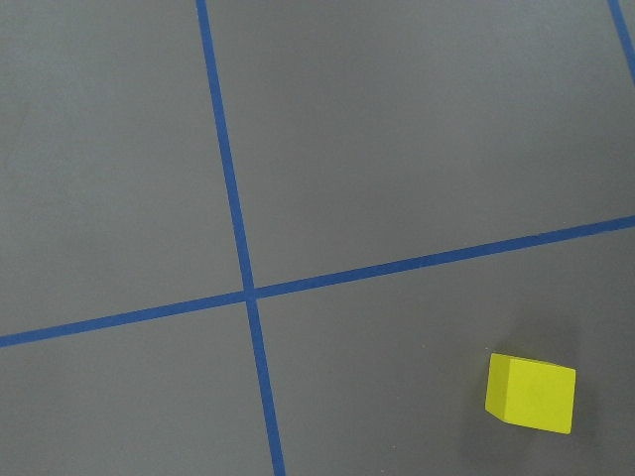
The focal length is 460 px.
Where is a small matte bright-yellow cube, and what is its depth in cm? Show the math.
Pixel: (530, 392)
Edges: (525, 425), (536, 360)
Apparent size = √((536 − 525)² + (425 − 360)²) = 66 px
Physical size ≈ 4.9 cm
Distance = focal length × physical size / apparent size = 460 × 4.9 / 66 = 34.2 cm
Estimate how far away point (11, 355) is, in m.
0.411
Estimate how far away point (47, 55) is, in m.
0.439
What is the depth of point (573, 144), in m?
0.408
